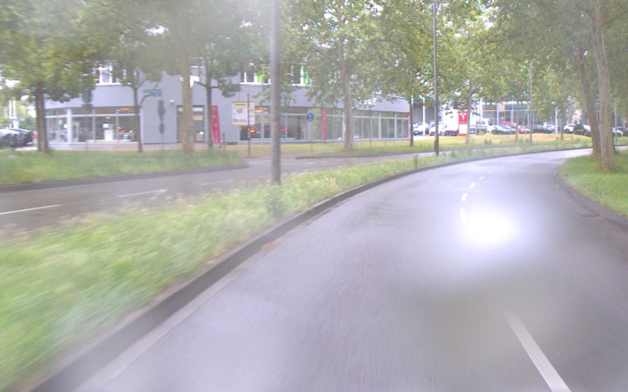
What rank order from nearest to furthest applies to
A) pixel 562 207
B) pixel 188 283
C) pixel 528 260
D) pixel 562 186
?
pixel 188 283, pixel 528 260, pixel 562 207, pixel 562 186

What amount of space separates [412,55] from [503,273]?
61.0 m

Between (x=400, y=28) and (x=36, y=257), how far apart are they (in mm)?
54548

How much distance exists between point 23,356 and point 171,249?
4338mm

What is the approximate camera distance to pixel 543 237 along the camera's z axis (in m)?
14.6

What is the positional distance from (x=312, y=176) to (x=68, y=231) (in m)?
15.2

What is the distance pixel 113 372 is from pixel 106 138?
7373 cm

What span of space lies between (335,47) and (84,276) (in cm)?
6408

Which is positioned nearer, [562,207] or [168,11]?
[562,207]

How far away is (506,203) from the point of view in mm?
22489

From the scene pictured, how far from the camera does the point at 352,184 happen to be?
25.4 m

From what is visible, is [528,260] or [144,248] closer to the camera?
[144,248]

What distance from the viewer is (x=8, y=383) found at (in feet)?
16.4

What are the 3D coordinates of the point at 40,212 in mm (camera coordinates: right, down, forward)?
(-5362, 301, 18514)

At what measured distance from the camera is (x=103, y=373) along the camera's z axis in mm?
6071

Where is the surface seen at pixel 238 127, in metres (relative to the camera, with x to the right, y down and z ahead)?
(-5.06, -4.42, 61.68)

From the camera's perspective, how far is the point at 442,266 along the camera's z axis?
36.7 ft

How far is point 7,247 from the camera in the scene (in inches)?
393

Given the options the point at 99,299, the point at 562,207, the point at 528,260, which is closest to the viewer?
the point at 99,299

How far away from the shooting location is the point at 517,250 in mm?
13115

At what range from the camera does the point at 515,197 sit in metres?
25.0

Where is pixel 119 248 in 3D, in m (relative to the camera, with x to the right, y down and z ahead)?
(-1.88, 0.48, 9.11)

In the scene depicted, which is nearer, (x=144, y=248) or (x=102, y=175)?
(x=144, y=248)
